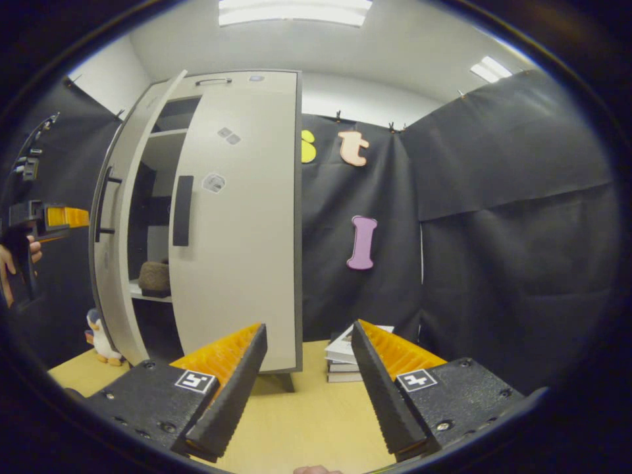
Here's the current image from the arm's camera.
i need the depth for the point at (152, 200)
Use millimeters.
That's 579 mm.
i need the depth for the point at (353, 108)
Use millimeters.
That's 1162 mm.
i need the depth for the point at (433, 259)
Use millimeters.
That's 989 mm.
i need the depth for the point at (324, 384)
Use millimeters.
That's 491 mm.
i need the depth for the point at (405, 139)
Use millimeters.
That's 1112 mm.
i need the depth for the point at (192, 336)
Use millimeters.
That's 332 mm.
